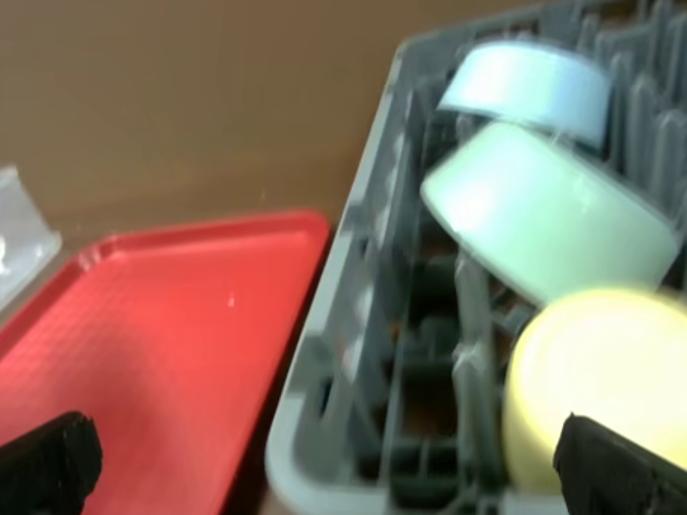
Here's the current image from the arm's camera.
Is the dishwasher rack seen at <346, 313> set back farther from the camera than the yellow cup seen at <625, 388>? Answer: Yes.
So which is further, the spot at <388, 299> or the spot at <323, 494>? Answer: The spot at <388, 299>.
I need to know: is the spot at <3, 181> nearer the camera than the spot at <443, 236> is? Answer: No.
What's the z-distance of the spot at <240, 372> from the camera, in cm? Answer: 32.6 centimetres.
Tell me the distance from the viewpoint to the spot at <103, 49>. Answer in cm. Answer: 57.9 centimetres.
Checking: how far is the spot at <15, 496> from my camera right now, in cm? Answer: 7.0 centimetres.
